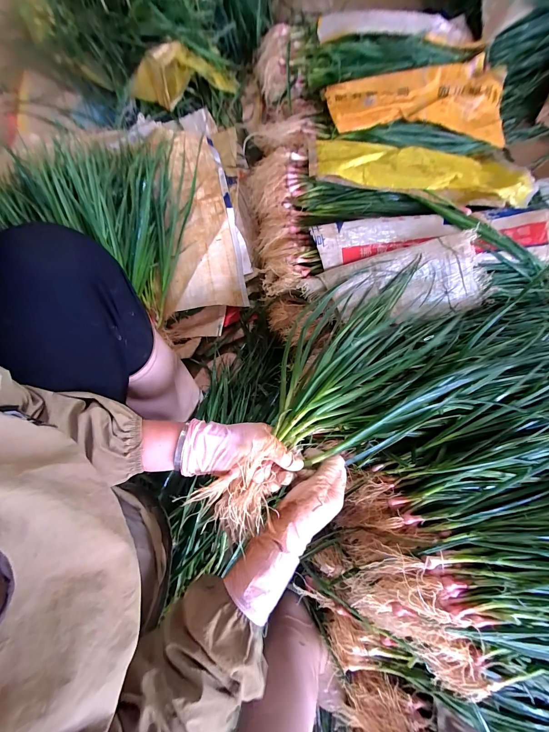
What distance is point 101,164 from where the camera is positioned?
76.9 centimetres

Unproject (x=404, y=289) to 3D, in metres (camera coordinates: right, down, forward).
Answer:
(0.264, -0.154, 0.570)

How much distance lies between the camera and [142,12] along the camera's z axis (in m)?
0.849

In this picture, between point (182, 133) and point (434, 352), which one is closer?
point (434, 352)

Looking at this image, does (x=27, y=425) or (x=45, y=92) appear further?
(x=45, y=92)

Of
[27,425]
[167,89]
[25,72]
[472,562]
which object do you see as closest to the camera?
[27,425]

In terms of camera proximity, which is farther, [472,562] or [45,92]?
[45,92]

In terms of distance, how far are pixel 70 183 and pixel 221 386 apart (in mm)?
616

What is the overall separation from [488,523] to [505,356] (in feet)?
0.894

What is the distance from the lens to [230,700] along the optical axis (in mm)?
260

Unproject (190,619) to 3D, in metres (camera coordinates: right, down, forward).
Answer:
(-0.085, 0.259, 0.286)

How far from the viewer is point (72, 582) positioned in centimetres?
19.6

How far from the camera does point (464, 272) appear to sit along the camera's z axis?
1.860ft

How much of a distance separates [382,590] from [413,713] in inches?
11.41

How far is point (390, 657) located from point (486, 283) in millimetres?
725

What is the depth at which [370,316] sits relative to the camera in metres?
0.555

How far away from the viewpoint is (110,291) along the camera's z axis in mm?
333

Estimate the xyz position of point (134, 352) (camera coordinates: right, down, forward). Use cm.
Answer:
(-19.2, -1.9, 38.7)

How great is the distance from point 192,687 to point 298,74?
1.299 meters

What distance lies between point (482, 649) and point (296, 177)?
0.954 metres

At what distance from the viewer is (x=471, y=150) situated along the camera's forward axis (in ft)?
2.567

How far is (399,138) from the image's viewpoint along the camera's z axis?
760 millimetres

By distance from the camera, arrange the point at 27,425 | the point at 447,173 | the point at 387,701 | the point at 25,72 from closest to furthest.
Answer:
the point at 27,425, the point at 387,701, the point at 447,173, the point at 25,72
